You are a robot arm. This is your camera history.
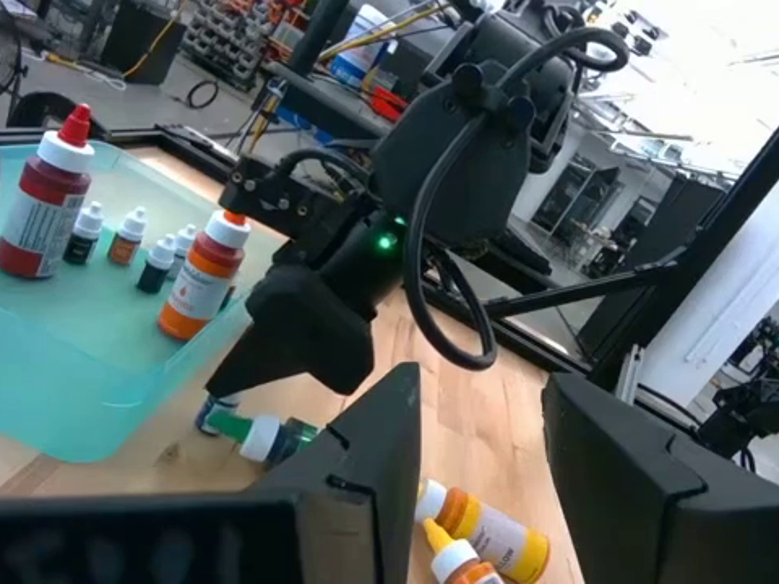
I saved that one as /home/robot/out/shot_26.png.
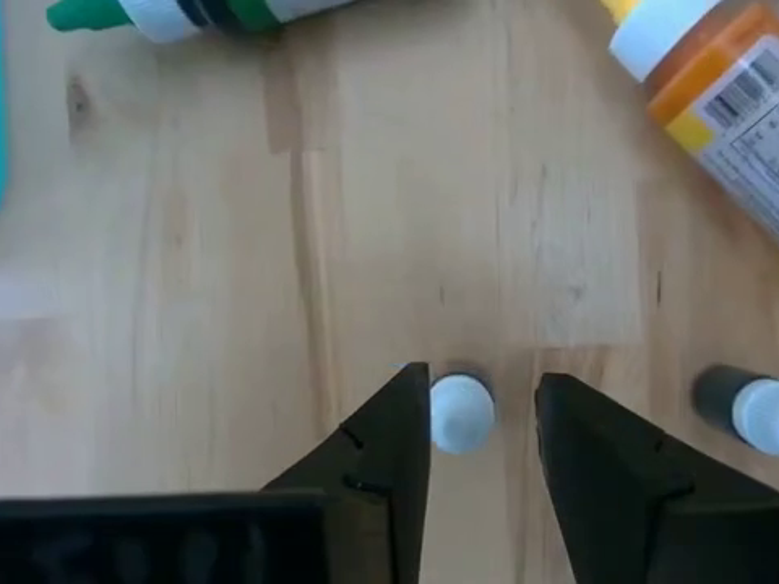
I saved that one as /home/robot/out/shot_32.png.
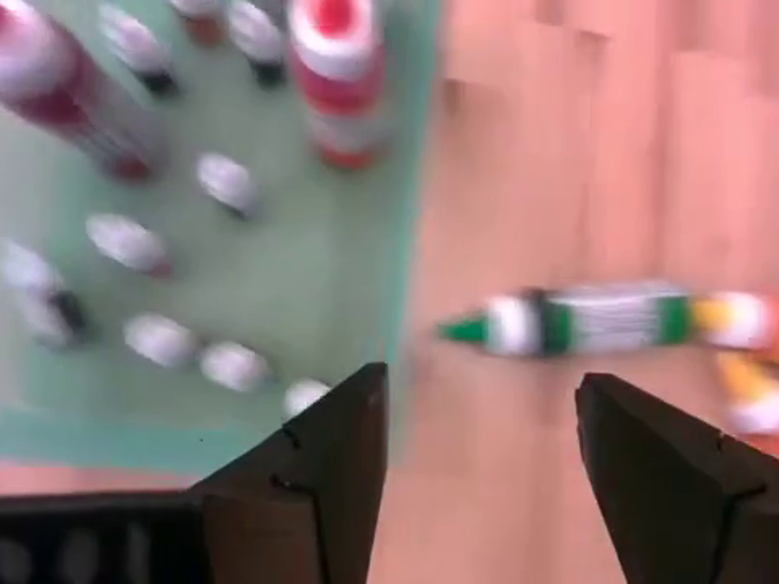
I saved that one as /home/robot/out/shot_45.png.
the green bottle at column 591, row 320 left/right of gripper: right
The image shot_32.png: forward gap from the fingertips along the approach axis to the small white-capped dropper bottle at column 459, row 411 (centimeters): 1.6
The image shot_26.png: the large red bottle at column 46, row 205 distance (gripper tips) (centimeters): 36.5
